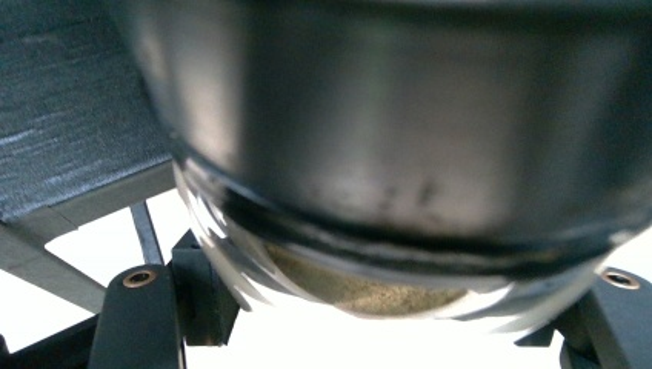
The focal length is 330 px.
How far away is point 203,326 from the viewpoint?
7.4 cm

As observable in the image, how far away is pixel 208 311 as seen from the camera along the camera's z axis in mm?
74

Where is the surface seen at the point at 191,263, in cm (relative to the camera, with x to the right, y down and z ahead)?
(-3.0, 1.7, 7.4)

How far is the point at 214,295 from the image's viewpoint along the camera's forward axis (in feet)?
0.24

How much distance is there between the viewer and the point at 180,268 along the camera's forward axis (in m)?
0.07

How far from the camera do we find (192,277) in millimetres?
74

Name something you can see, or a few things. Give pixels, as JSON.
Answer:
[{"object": "matt black wood-textured shelf", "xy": [69, 116]}]

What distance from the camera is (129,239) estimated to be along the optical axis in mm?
299

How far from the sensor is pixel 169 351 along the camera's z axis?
2.11 inches

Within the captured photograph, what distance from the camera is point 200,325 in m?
0.07
